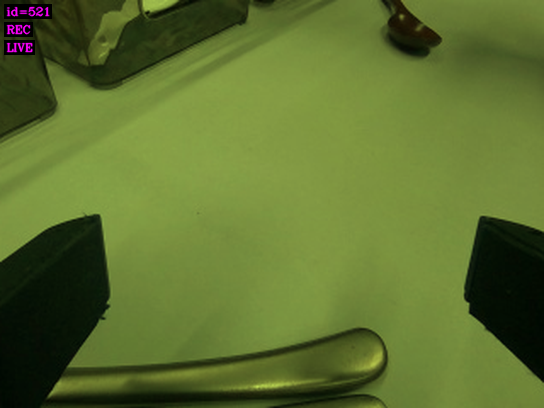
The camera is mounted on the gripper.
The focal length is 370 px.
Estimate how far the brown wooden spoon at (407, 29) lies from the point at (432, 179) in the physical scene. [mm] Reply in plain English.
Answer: Roughly 157 millimeters in a straight line.
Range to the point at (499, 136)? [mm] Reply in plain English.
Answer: 244 millimeters from the camera.
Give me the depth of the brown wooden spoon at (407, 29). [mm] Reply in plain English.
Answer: It's about 298 millimeters away.
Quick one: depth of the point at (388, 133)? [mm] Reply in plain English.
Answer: Around 227 millimeters.
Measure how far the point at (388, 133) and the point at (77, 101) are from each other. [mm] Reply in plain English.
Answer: That's roughly 181 millimeters.
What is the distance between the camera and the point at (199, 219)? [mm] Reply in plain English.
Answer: Its depth is about 161 millimeters.
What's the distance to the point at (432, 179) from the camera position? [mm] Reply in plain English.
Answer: That's 206 millimeters.
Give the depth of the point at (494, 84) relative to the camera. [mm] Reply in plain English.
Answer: It's 292 millimeters away.
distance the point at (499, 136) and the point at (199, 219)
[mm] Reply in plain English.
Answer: 203 millimeters
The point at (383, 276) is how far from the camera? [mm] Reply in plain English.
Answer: 158 millimeters or so.
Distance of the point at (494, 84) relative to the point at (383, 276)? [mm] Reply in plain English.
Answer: Roughly 220 millimeters.
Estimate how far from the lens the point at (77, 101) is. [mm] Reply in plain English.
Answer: 199 millimeters from the camera.
